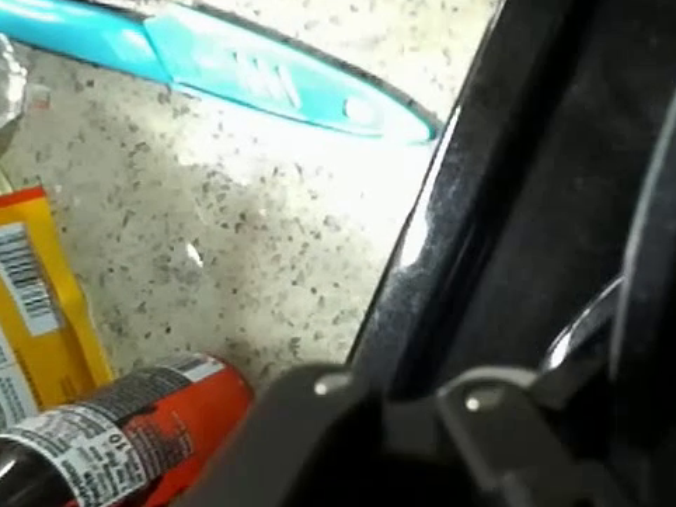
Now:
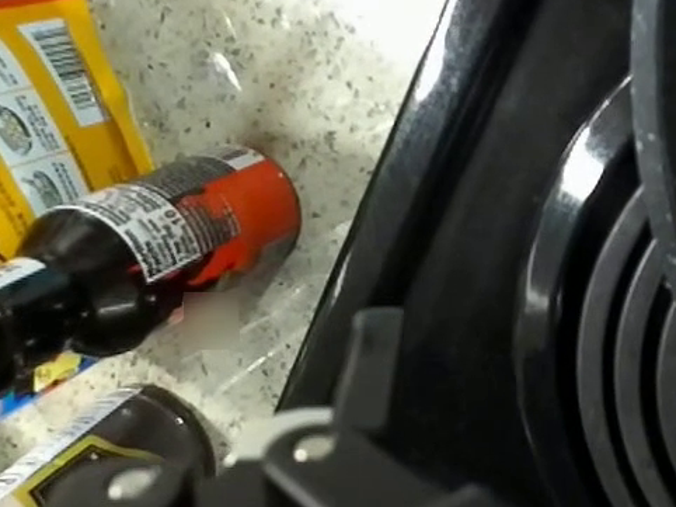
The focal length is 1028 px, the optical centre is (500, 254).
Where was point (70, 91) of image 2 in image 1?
[24, 299]
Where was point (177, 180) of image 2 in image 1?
[127, 398]
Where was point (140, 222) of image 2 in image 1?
[81, 451]
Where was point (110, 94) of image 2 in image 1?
[67, 299]
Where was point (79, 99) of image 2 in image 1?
[33, 306]
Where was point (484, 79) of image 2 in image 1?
[448, 299]
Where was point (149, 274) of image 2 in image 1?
out of view
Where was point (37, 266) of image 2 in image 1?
out of view
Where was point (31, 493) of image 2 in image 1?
out of view
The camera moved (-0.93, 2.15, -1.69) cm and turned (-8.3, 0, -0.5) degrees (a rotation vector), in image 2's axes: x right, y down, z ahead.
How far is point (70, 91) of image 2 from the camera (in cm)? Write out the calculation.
In image 1: (24, 299)
Lens distortion: small
Corrected for the turn = (24, 299) rotated by (8.3, 0, 0.5) degrees = (22, 146)
Shift in y = 146 − 91 = 55 px
Pixels from centre = 146 − 254 = -108 px
Depth = (focal length × move down − pixels from centre × move ahead) ÷ shift = (1028 × 2.15 − (-108) × (-1.69)) ÷ 55 = (2210.2 − 182.52) ÷ 55 = 2027.68 ÷ 55 = 36.9 cm
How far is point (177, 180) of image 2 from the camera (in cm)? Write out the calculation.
In image 1: (127, 398)
Lens distortion: small
Corrected for the turn = (127, 398) rotated by (8.3, 0, 0.5) degrees = (130, 245)
Shift in y = 245 − 180 = 65 px
Pixels from centre = 245 − 254 = -9 px
Depth = (focal length × move down − pixels from centre × move ahead) ÷ shift = (1028 × 2.15 − (-9) × (-1.69)) ÷ 65 = (2210.2 − 15.21) ÷ 65 = 2194.99 ÷ 65 = 33.8 cm
